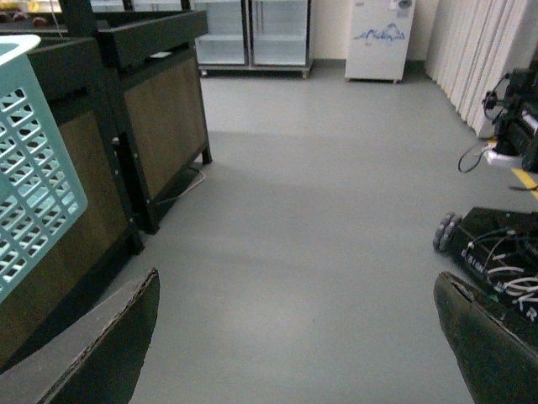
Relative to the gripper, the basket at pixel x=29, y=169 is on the left.
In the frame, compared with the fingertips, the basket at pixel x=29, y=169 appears higher.
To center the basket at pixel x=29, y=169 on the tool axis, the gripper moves 0.247 m left and 0.064 m down.
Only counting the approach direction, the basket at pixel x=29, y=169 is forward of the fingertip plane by 0.226 m.
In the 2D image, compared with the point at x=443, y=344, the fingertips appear higher.
